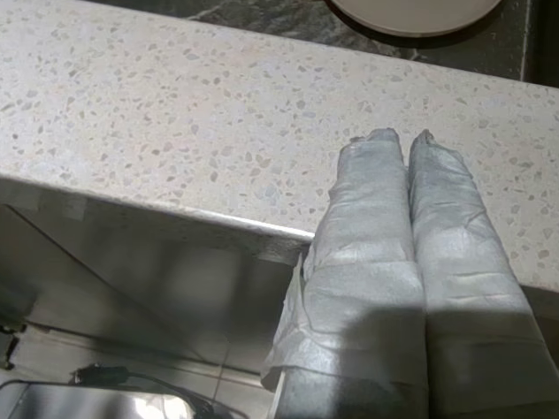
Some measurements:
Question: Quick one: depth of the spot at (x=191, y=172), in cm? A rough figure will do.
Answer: I'd say 20 cm.

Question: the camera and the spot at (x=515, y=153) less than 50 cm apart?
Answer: yes

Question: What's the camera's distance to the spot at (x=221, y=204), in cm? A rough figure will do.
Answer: Roughly 20 cm.

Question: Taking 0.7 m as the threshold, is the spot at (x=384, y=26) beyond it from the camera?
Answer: no

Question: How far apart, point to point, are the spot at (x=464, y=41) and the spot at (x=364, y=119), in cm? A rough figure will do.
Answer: They're about 30 cm apart.

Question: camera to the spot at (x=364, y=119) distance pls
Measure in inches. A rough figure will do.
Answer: About 9 in.

